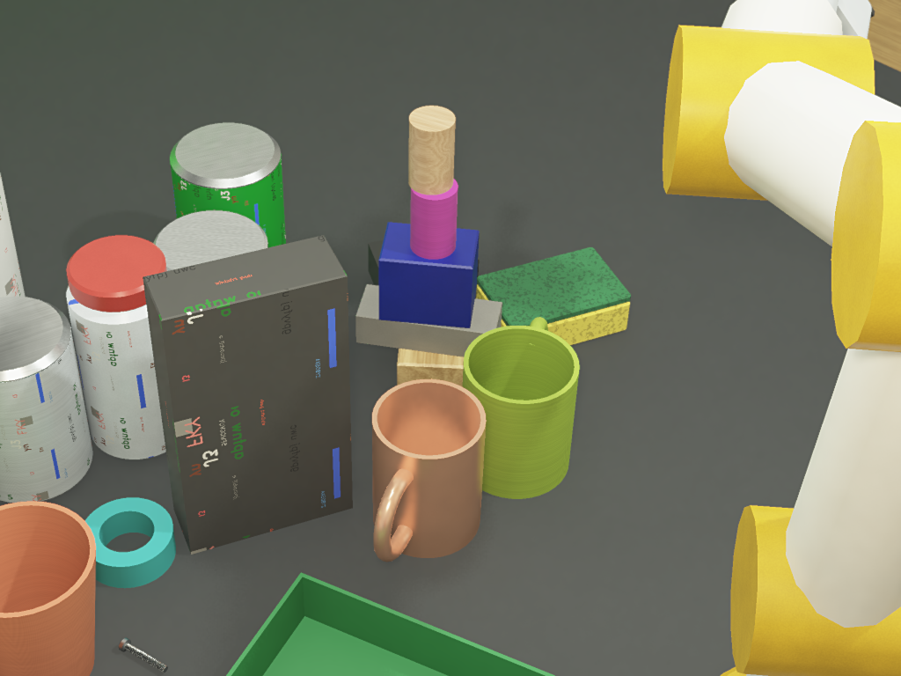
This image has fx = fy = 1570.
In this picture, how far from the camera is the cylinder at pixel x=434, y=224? 0.97 m
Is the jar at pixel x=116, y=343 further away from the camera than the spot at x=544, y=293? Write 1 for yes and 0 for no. 0
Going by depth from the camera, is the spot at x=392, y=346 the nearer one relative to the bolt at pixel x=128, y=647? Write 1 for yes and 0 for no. 0
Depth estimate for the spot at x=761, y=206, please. 1.20 m
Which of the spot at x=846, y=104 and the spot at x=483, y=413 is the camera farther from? The spot at x=483, y=413
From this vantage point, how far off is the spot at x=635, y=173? 1.23 m
